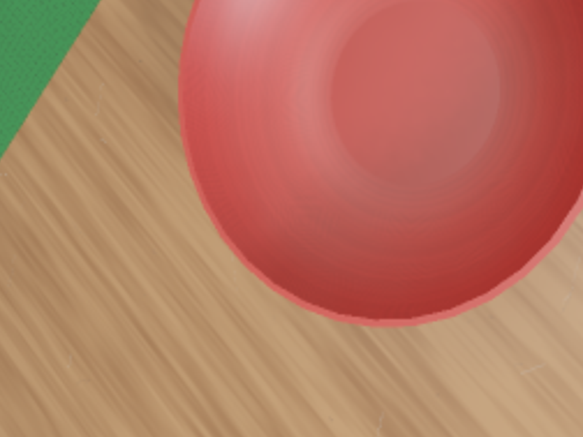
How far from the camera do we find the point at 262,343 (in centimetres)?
40.9

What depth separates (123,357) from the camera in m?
0.46

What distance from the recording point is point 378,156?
367mm

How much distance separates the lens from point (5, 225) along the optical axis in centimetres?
50.1

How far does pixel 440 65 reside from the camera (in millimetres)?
349

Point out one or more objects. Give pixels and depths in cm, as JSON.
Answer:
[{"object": "bowl", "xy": [399, 82], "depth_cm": 35.9}]
